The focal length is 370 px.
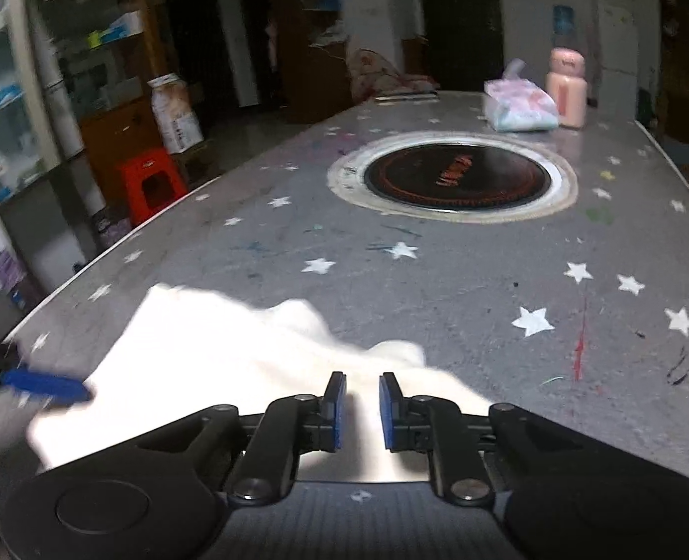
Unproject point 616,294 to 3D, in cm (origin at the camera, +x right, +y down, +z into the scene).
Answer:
(19.9, 0.9, 21.8)

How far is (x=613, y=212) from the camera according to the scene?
0.308 meters

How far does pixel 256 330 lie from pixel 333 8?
439.3 centimetres

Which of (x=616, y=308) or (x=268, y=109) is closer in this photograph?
(x=616, y=308)

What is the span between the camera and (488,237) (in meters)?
0.299

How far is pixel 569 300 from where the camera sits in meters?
0.223

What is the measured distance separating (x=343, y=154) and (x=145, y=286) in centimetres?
34.3

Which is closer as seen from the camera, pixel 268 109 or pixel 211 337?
pixel 211 337

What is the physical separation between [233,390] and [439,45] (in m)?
4.928

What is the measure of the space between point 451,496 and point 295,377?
13.4cm

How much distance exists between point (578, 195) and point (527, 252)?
0.151m

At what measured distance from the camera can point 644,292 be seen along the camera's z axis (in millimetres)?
213

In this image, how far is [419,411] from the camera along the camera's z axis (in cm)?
9.4

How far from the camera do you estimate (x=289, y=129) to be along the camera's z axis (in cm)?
354.5

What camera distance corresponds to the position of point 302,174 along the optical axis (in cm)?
47.9

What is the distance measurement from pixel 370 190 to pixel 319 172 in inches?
4.02

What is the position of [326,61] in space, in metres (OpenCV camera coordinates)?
(-0.219, -2.352, 3.483)

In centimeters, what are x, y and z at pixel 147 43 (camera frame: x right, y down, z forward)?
(-127.0, -151.1, 175.1)

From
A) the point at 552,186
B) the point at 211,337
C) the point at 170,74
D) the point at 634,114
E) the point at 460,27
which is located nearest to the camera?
the point at 211,337

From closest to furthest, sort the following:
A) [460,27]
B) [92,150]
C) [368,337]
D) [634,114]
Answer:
[368,337] < [92,150] < [634,114] < [460,27]

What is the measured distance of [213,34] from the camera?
12.268ft

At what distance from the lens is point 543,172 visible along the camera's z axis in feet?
1.333
